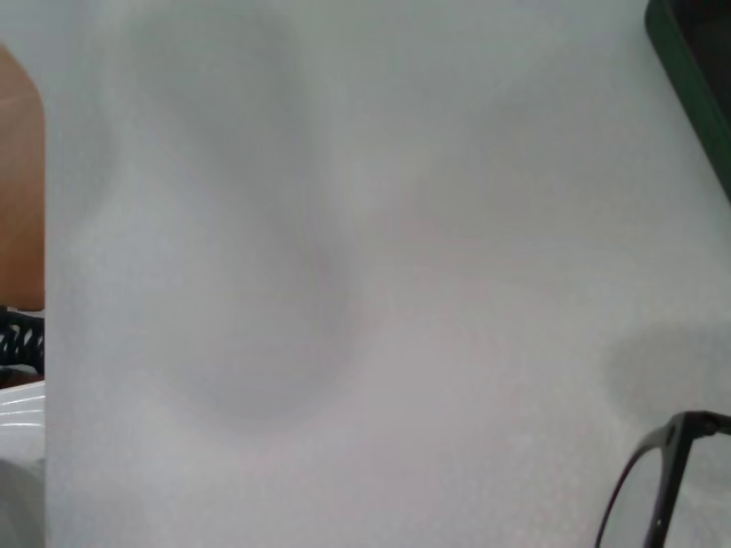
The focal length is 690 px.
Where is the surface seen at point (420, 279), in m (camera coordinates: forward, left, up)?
(0.245, -0.017, -0.001)

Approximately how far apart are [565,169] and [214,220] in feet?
0.429

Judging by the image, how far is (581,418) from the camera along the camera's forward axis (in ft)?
0.748

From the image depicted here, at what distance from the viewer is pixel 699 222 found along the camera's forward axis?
0.244 meters

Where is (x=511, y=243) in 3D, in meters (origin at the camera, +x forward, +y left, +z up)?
(0.247, -0.049, 0.012)

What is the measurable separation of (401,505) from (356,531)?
16 mm

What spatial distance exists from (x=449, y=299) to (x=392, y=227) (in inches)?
1.33

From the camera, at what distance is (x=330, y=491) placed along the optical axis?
8.95 inches

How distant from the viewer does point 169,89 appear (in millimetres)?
274

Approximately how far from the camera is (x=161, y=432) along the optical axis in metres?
0.236

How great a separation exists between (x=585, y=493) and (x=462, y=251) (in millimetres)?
89

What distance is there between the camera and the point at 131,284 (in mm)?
252

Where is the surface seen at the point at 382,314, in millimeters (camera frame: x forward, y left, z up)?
(242, -3, -14)

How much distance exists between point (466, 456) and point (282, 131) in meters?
0.137

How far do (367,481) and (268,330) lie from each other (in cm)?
6.2

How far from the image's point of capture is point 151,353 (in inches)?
9.61

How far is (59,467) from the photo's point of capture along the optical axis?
0.772ft

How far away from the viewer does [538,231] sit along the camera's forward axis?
24.7 centimetres
